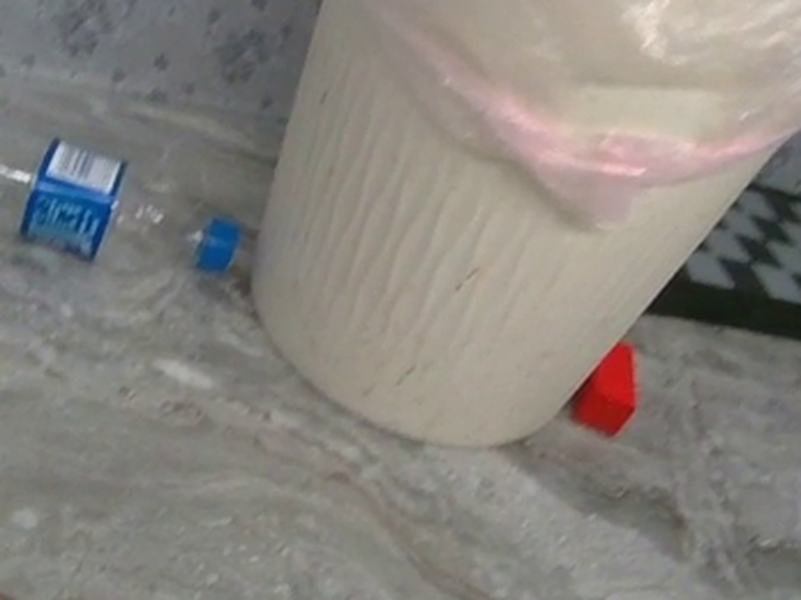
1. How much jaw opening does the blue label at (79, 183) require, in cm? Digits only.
4.2
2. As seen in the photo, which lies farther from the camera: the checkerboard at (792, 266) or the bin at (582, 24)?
checkerboard
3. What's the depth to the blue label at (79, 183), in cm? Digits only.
47.6
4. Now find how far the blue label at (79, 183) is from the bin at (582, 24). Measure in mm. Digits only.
284
